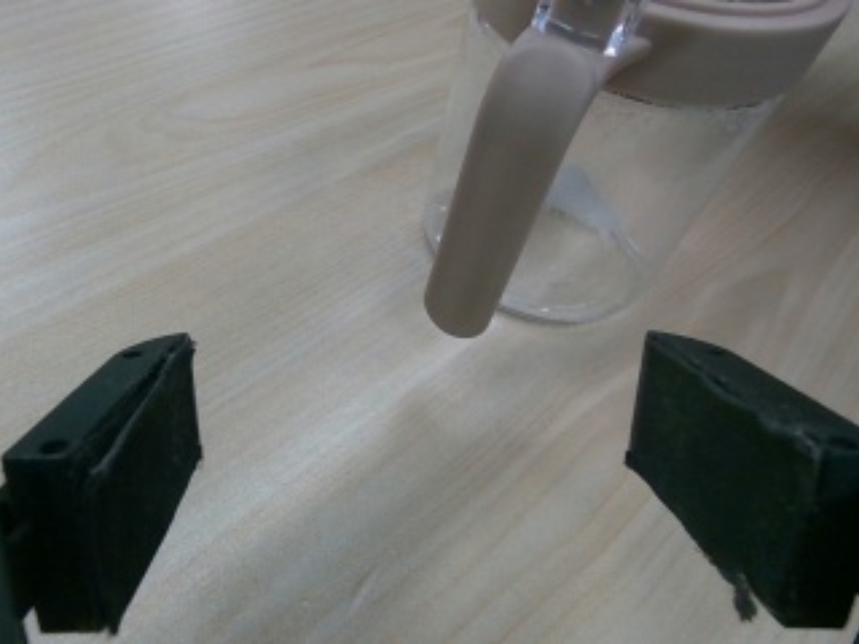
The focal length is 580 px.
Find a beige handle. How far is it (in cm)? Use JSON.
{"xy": [548, 73], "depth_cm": 10.2}
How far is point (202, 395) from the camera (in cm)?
15.5
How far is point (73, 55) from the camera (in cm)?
25.1
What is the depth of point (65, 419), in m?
0.068
